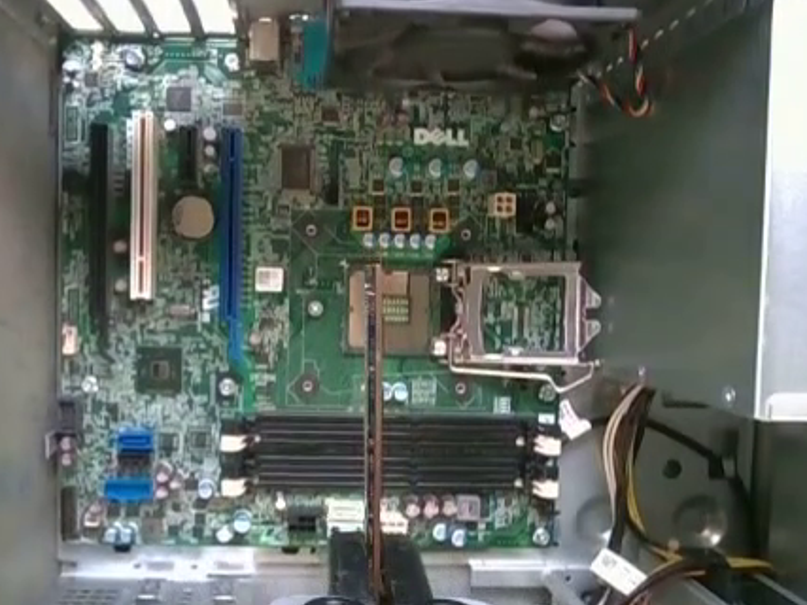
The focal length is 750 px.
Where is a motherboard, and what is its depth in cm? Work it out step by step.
Location: (237, 195)
Opposite edges: (306, 547), (316, 90)
Apparent size = √((316 − 306)² + (547 − 90)²) = 457 px
True size ≈ 22.2 cm
Depth = focal length × true size / apparent size = 750 × 22.2 / 457 = 36.4 cm
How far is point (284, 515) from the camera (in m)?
0.366
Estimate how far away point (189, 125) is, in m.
0.354
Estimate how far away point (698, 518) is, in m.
0.386
